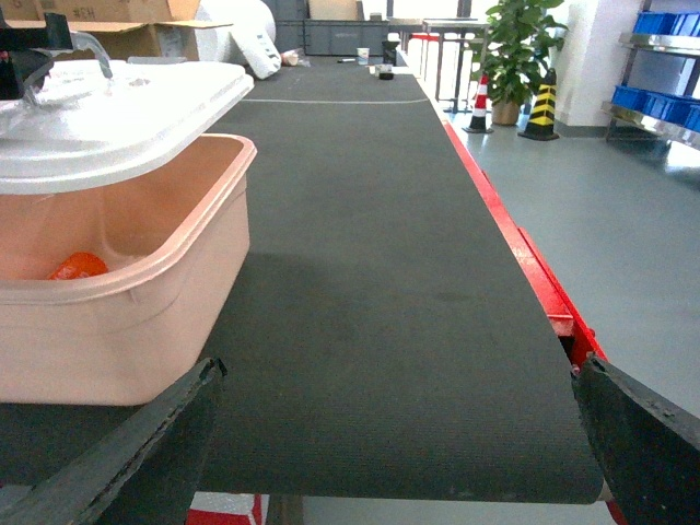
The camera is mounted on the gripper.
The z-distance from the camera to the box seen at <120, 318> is 28.9 cm.
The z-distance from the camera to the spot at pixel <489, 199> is 77.2 cm.
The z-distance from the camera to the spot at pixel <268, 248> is 60.9 cm.
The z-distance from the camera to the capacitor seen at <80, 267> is 46.9 cm.
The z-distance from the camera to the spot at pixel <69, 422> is 36.0 cm.
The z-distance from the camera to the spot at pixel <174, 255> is 29.6 cm.
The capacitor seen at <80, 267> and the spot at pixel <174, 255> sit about 24.5 cm from each other.
